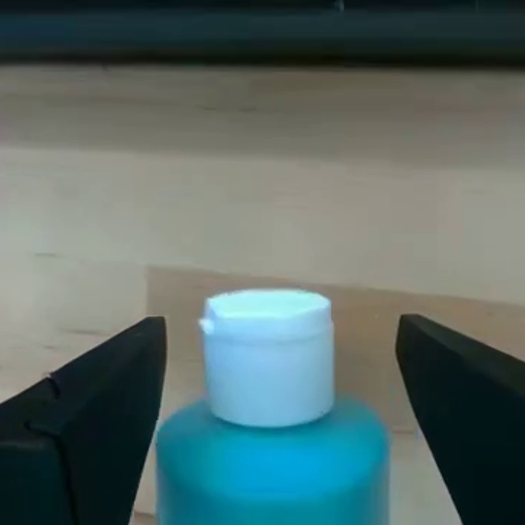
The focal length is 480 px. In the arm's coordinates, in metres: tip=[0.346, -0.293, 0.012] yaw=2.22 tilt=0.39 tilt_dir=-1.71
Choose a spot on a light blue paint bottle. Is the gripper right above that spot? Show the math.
Light blue paint bottle: at (270, 423)
Spot straight below the gripper: (293, 339)
Offset right in the image ≈ -0.002 m
Offset up in the image ≈ -0.012 m
Image right, in the arm's axes = (cos(yaw), sin(yaw)) = (cos(2.22), sin(2.22)) = (-0.605, 0.797)
Image up, in the arm's axes = (-sin(yaw), cos(yaw)) = (-0.797, -0.605)
Move = offset right × image right + offset up × image up = -0.002 × (-0.605, 0.797) + (-0.012) × (-0.797, -0.605) = (0.011, 0.006) m
Goal = tip + move = (0.346, -0.293) + (0.011, 0.006) = (0.357, -0.287) m
Distance to move = √(0.011² + 0.006²) = 0.013 m
Lined up (within 0.02 m)? 0.013 < 0.02, so yes
